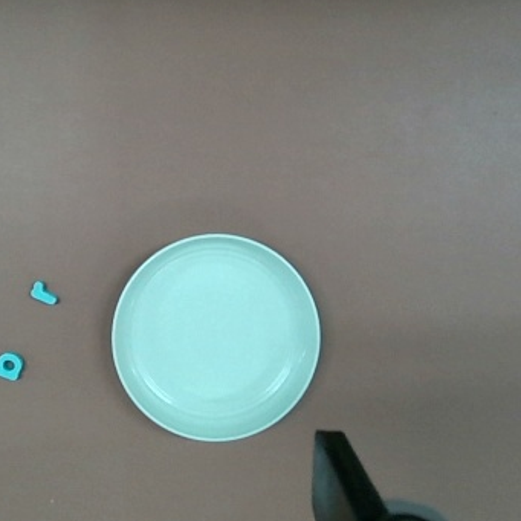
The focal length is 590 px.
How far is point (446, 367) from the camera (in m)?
0.590
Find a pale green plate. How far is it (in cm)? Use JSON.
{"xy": [216, 324], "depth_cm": 58.4}
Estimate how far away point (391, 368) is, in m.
0.590
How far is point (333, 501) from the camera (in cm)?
12.8
